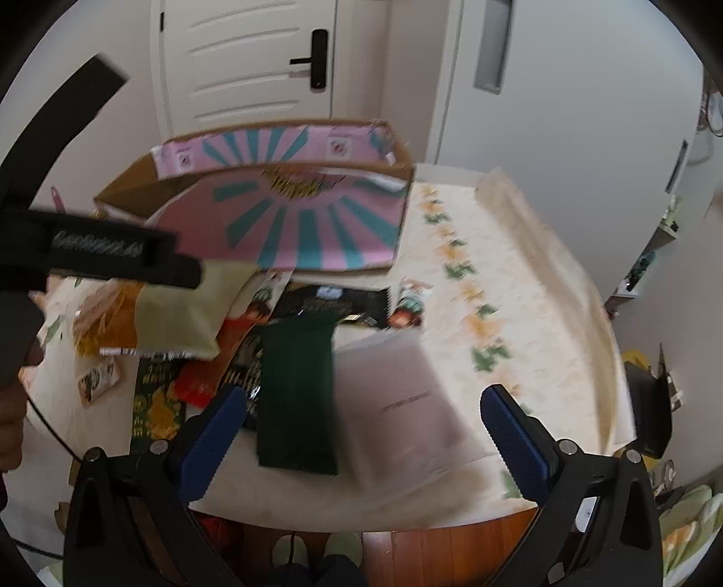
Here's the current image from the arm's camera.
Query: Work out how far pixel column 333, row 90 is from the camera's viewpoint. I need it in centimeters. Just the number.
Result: 83.3
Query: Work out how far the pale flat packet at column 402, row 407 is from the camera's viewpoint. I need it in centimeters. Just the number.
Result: 13.7
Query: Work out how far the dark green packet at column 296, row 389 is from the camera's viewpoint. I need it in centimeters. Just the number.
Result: 14.5
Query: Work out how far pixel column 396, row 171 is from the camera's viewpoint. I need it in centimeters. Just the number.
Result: 17.9
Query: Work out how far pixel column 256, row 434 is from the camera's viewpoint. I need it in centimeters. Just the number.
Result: 13.8
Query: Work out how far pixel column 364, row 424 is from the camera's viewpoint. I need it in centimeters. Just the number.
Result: 13.3
